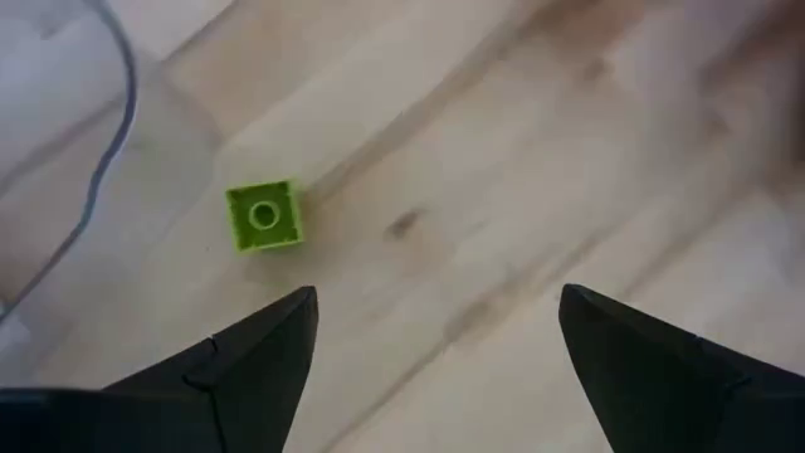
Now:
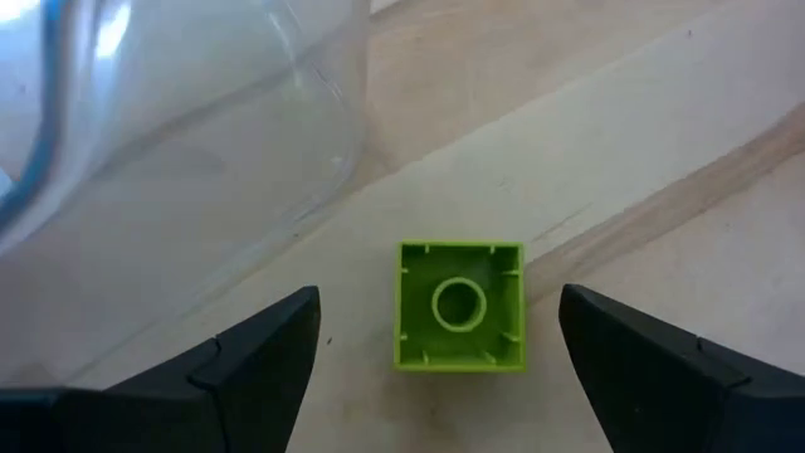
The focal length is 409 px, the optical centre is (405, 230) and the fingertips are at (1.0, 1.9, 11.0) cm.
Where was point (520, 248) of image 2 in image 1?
[288, 182]
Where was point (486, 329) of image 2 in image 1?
[282, 225]
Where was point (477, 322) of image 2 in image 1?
[275, 223]
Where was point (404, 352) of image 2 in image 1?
[241, 244]
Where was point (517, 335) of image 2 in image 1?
[294, 225]
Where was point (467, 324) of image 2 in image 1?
[271, 224]
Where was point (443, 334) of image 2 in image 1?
[259, 231]
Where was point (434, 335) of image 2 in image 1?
[255, 232]
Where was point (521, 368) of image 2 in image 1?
[303, 240]
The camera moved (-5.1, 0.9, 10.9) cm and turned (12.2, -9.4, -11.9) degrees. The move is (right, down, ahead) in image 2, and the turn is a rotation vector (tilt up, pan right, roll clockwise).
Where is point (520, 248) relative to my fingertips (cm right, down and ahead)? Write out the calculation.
In image 1: (288, 182)
Lens distortion: small
With the camera's turn undone = (288, 182) rotated by (-12.2, 9.4, 11.9) degrees = (361, 254)
Disparity in x = 361 - 520 = -159 px
Pixels from centre = 361 - 405 = -44 px
Depth = (focal length * move right - pixels from centre * move ahead) / disparity = (409 * (-5.1) - (-44) * 10.9) / (-159) = (-2085.9 - (-479.6)) / (-159) = -1606.3 / (-159) = 10.1 cm
Right of the camera = (x - centre x) * depth / focal length = (520 - 405) * 10.1 / 409 = 2.8 cm
Down from the camera = (y - centre y) * depth / focal length = (248 - 230) * 10.1 / 409 = 0.4 cm
From the fingertips = (right, down, depth) - fingertips = (2.8, 0.4, 10.1) - (1.0, 1.9, 11.0) = (1.8, -1.5, -0.9) cm
Between the fingers? maybe
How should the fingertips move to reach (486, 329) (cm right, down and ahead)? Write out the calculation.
In image 1: (282, 225)
Lens distortion: small
With the camera's turn undone = (282, 225) rotated by (-12.2, 9.4, 11.9) degrees = (346, 293)
Disparity in x = 346 - 486 = -140 px
Pixels from centre = 346 - 405 = -59 px
Depth = (focal length * move right - pixels from centre * move ahead) / disparity = (409 * (-5.1) - (-59) * 10.9) / (-140) = (-2085.9 - (-643.1)) / (-140) = -1442.8 / (-140) = 10.3 cm
Right of the camera = (x - centre x) * depth / focal length = (486 - 405) * 10.3 / 409 = 2.0 cm
Down from the camera = (y - centre y) * depth / focal length = (329 - 230) * 10.3 / 409 = 2.5 cm
From the fingertips = (right, down, depth) - fingertips = (2.0, 2.5, 10.3) - (1.0, 1.9, 11.0) = (1.0, 0.6, -0.7) cm
Between the fingers? yes
